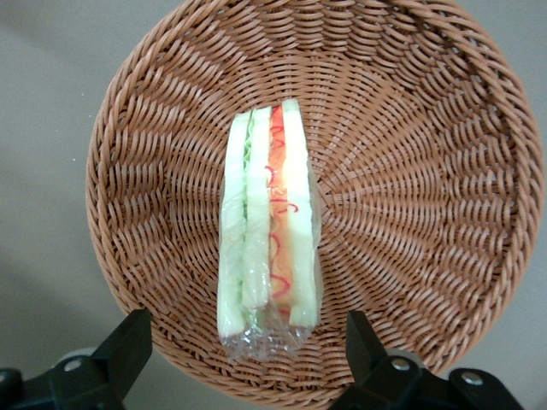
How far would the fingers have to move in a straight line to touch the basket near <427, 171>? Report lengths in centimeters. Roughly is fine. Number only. 17
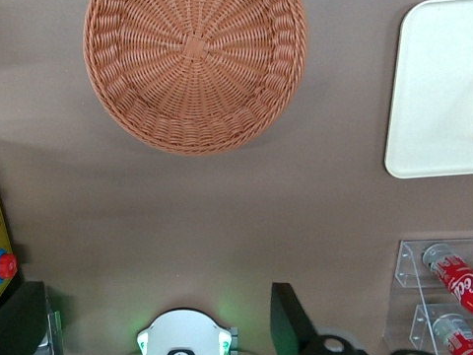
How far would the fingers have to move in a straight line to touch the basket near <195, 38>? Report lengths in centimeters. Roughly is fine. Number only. 44
